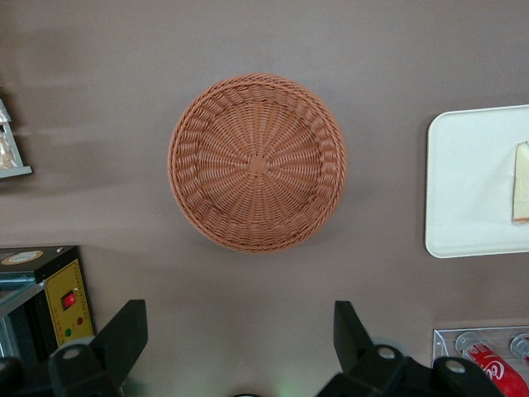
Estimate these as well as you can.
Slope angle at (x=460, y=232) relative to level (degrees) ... 0
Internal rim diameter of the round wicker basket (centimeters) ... 27
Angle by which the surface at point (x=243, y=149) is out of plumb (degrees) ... 89
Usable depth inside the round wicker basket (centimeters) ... 5
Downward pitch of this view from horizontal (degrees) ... 77
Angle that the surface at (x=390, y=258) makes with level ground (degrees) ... 0
